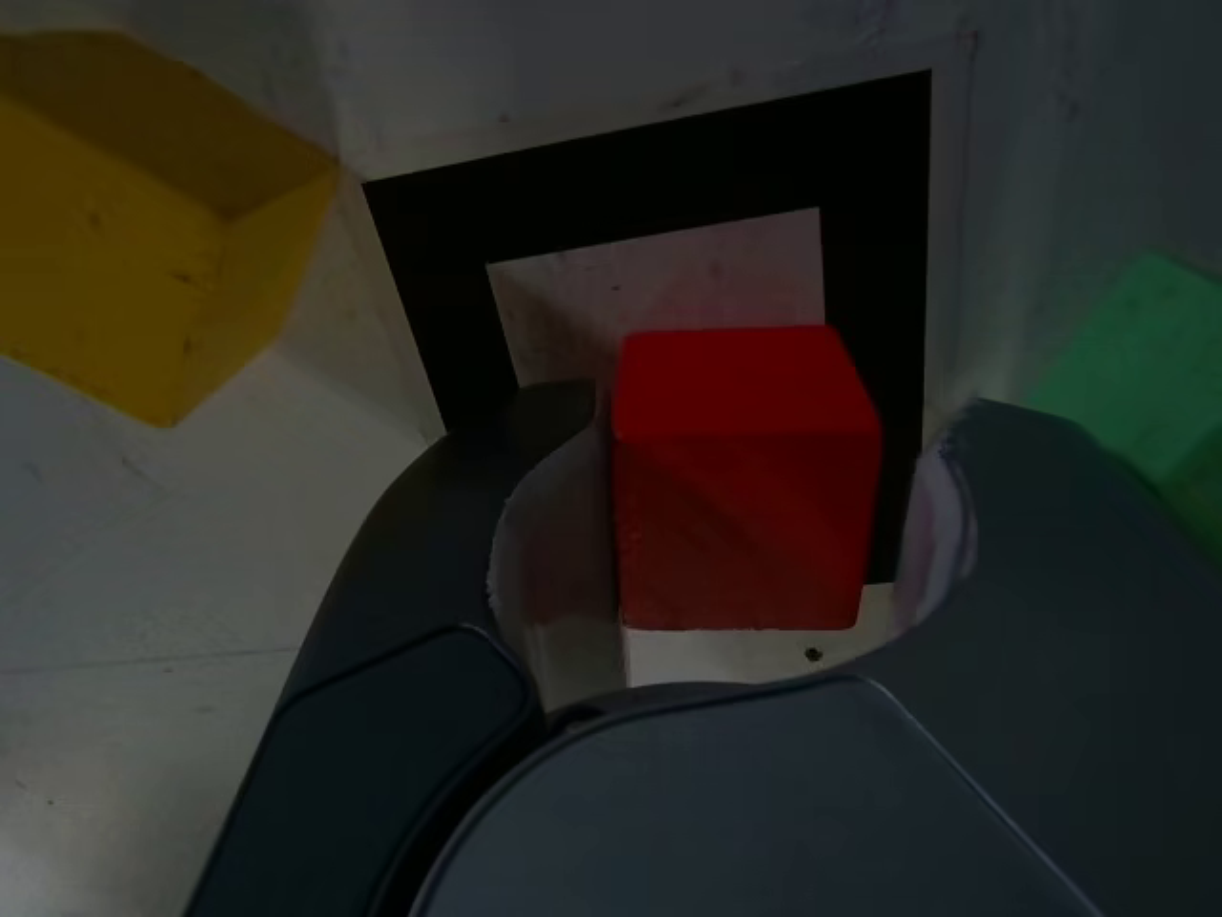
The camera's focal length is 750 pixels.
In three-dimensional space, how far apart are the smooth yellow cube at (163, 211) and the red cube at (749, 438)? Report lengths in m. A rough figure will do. 0.09 meters
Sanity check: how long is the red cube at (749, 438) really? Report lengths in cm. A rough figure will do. 5 centimeters
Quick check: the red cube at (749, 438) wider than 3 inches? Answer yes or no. no
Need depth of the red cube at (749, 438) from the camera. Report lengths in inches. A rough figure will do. 4 inches
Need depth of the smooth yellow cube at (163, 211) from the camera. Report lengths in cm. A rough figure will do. 10 centimeters
